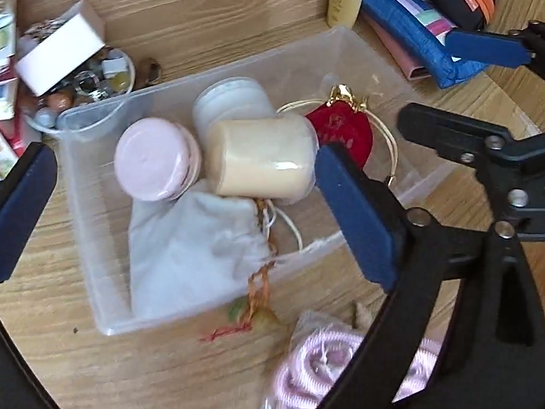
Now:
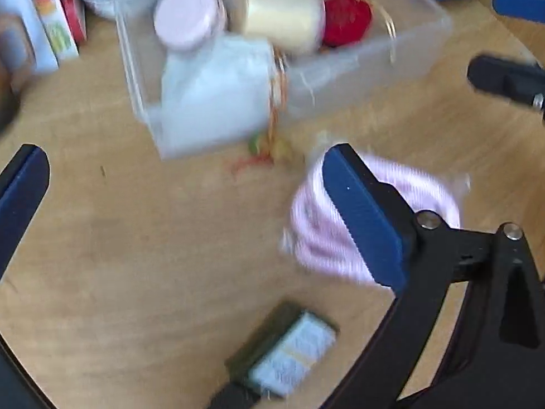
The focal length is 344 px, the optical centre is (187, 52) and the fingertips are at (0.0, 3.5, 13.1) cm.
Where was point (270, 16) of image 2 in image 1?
[252, 168]
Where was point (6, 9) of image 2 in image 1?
out of view
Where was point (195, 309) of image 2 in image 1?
out of view
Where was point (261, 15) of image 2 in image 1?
[241, 167]
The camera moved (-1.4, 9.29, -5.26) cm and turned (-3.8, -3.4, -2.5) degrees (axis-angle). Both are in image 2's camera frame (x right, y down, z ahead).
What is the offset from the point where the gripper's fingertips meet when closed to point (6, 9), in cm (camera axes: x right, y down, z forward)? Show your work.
Same point in image 1: out of view, so can't triangulate
Depth by eye ≈ 27.4 cm
Right of the camera ≈ -16.1 cm
Down from the camera ≈ -3.8 cm
Offset = (right, down, depth) − fingertips = (-16.1, -3.8, 27.4) − (0.0, 3.5, 13.1) = (-16.1, -7.3, 14.3) cm
Would the fingertips close on that exact spot? no
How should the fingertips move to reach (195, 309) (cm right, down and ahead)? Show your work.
Same point in image 1: out of view, so can't triangulate
Depth by eye ≈ 16.6 cm
Right of the camera ≈ 0.5 cm
Down from the camera ≈ 15.7 cm
Offset = (right, down, depth) − fingertips = (0.5, 15.7, 16.6) − (0.0, 3.5, 13.1) = (0.5, 12.2, 3.5) cm
Would the fingertips close on that exact spot? no
